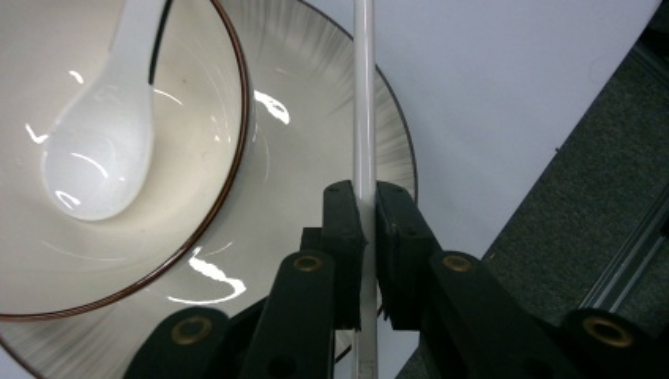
Question: Find the distance between the plate near 316,158 and the camera. Roughly is fine.
Answer: 16 centimetres

Question: The spot at pixel 502,191 further away than the white chopstick near 363,95?
Answer: yes

Question: Could you figure out which of the spot at pixel 41,202 and the spot at pixel 226,193 is farther away?
Answer: the spot at pixel 41,202

Question: how far is the plate near 316,158 from the white chopstick near 363,95 in real life
Roughly is fine.
Answer: 7 centimetres

Question: what depth is the spot at pixel 169,236 at
Roughly is fine.
Answer: 14 centimetres

Question: Which one is farther, camera-wise: the spot at pixel 441,288 or the spot at pixel 95,51?
Answer: the spot at pixel 95,51

Question: In the actual world, the spot at pixel 441,288 is how far from the spot at pixel 480,157? Roughly is fine.
Answer: 13 centimetres

Question: Estimate the distance that separates the spot at pixel 95,51 and the spot at pixel 41,202. Roughly is fine.
Answer: 6 centimetres

